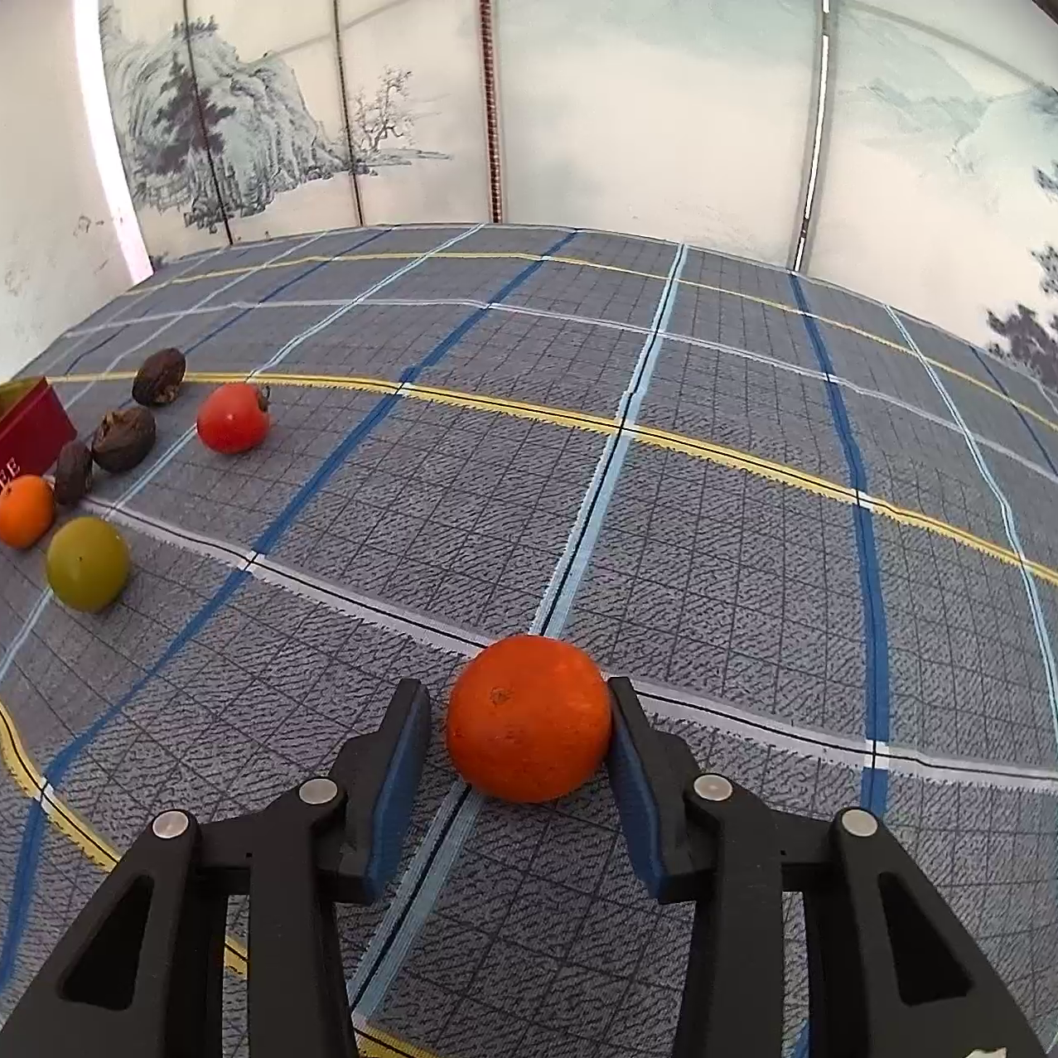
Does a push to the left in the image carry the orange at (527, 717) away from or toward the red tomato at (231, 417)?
toward
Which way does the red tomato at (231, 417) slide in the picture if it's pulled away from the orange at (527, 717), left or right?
left
